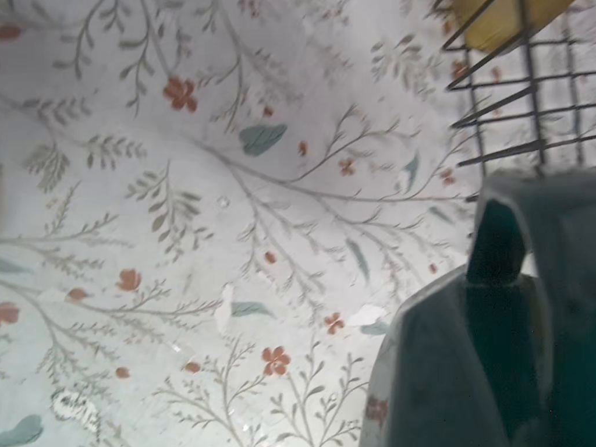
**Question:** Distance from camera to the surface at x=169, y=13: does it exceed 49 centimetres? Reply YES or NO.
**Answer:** NO.

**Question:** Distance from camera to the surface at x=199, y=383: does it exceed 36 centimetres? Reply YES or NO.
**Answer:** NO.

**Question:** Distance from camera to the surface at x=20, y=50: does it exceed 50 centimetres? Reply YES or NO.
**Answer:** NO.

